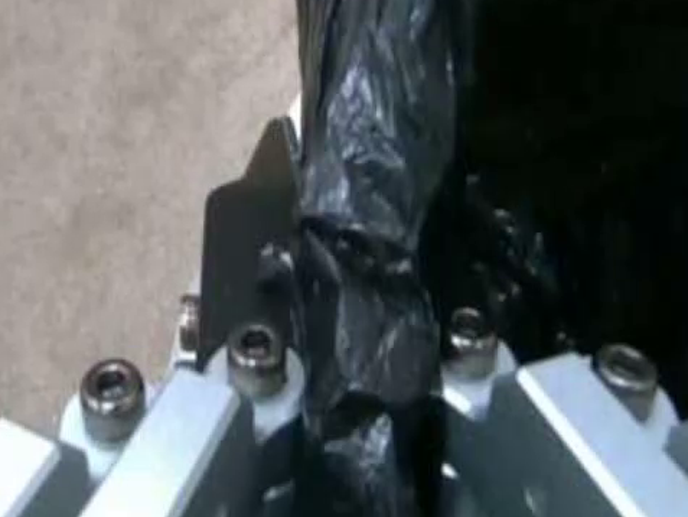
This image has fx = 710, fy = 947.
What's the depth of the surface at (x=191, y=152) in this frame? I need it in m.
Depth: 0.531 meters.
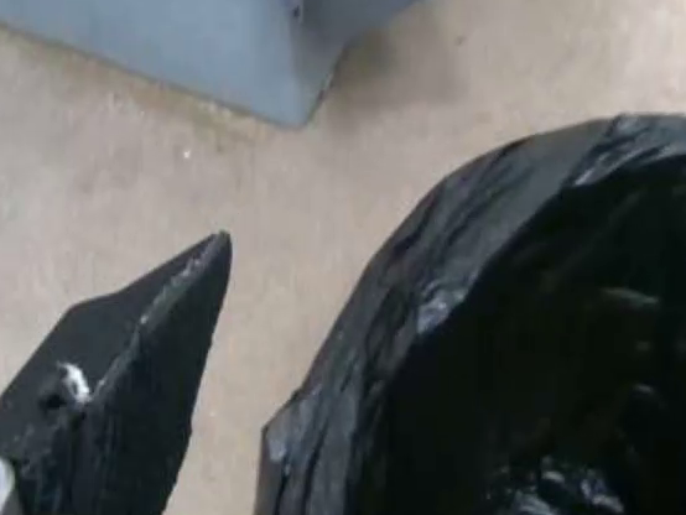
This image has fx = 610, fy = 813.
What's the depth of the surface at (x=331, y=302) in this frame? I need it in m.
Depth: 0.513 meters.
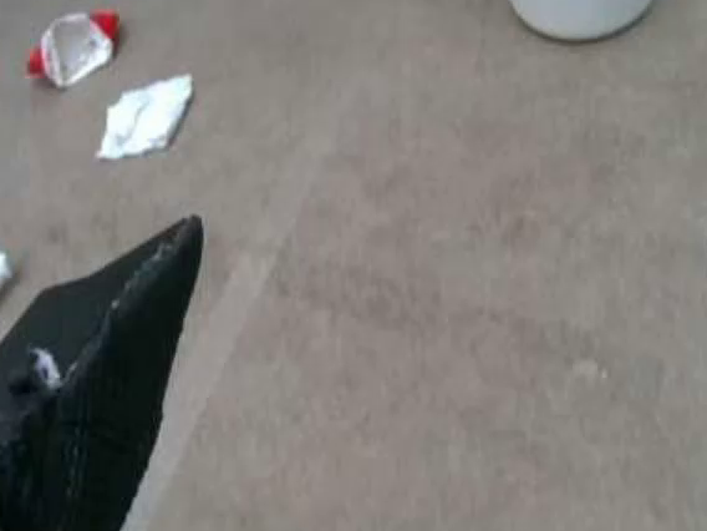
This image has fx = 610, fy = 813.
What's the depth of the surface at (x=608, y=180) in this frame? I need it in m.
Depth: 0.629 meters.
